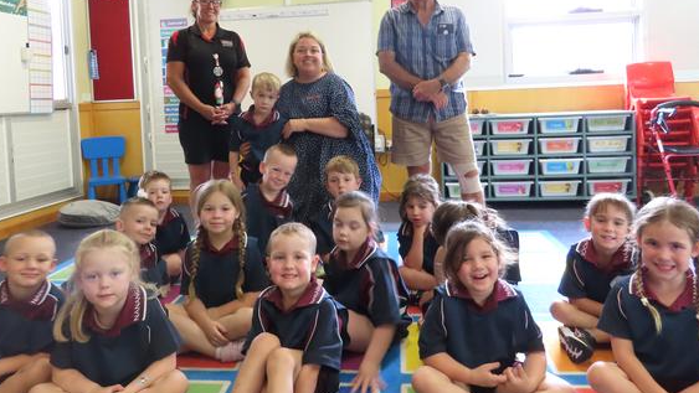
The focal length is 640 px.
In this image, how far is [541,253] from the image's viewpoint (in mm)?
3491

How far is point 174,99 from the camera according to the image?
5.77 metres

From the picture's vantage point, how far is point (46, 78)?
4999 mm

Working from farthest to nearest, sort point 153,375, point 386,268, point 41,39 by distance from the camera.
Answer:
1. point 41,39
2. point 386,268
3. point 153,375

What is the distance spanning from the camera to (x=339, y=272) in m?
2.14

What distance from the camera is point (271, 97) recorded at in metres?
2.93

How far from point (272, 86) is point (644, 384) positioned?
78.0 inches

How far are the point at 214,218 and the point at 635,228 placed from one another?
1336mm

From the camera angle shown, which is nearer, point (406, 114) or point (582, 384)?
point (582, 384)

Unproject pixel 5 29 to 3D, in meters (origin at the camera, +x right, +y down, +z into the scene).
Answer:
(-2.42, -1.18, 4.45)

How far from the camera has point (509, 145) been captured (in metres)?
5.11

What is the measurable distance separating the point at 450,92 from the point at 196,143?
1281mm

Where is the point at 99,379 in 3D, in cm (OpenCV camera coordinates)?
(-67, 49, 170)

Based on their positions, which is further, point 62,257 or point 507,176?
point 507,176

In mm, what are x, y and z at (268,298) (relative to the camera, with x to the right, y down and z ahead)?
(-230, 290, 1817)

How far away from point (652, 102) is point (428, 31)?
255 cm

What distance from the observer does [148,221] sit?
2650mm

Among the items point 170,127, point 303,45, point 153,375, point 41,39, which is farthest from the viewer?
point 170,127

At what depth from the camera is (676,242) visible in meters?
1.61

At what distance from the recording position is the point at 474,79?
17.5ft

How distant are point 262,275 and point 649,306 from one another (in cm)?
125

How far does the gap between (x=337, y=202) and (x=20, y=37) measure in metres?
3.59

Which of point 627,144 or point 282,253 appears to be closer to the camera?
point 282,253
